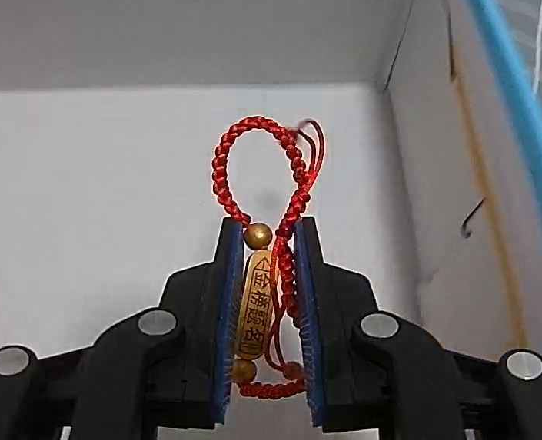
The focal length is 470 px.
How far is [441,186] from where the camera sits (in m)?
0.176

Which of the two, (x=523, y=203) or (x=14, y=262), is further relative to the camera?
(x=14, y=262)

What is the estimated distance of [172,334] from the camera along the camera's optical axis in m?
0.080

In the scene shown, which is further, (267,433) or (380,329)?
(267,433)

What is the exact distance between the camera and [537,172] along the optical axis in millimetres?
105

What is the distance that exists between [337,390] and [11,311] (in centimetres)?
18.3

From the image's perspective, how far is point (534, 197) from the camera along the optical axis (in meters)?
0.105

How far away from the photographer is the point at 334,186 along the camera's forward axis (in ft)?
0.742

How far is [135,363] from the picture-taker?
0.239 ft

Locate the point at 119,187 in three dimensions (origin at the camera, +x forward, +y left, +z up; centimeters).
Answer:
(22.5, 7.4, 1.4)

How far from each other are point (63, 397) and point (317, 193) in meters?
0.168

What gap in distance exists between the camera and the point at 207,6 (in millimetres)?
194

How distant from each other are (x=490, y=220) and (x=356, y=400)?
84 millimetres

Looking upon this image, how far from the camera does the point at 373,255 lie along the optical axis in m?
0.213

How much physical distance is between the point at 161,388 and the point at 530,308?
9.1 centimetres

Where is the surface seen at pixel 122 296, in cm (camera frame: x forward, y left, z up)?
(20.5, 6.6, -3.6)

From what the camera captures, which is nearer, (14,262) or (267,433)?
(267,433)
